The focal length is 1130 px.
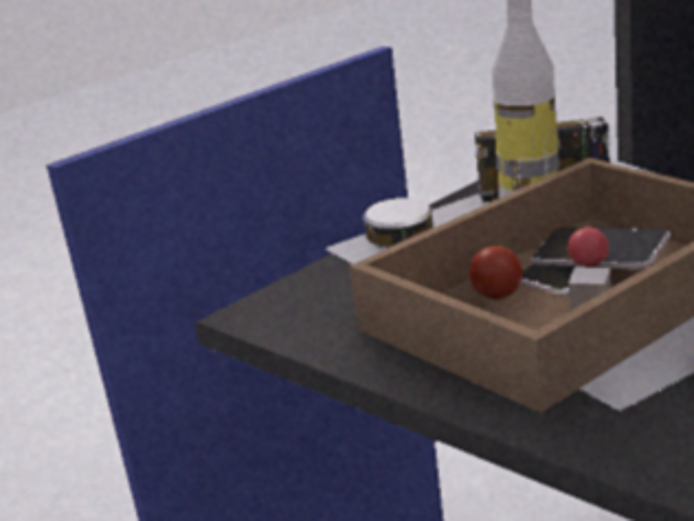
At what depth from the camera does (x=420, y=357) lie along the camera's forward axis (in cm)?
112.1

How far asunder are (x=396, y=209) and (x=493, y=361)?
405 mm

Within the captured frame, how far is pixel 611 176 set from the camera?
133.2 cm

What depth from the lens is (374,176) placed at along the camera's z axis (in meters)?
1.711

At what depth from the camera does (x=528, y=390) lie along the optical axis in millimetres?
1004

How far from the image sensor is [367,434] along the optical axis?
182.7 centimetres

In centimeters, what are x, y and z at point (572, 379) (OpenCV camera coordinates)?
(20.7, 10.9, 101.8)

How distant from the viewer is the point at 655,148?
71.67 inches

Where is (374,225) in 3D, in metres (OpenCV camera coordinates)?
(0.035, -0.042, 1.370)

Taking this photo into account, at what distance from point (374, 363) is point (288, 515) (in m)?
0.684

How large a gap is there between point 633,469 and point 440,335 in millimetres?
247

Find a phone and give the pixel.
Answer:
[620, 247]

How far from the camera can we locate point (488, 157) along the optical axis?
1450 mm

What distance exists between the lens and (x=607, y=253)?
3.891 ft

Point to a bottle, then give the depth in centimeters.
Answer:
[523,93], 133.3 centimeters
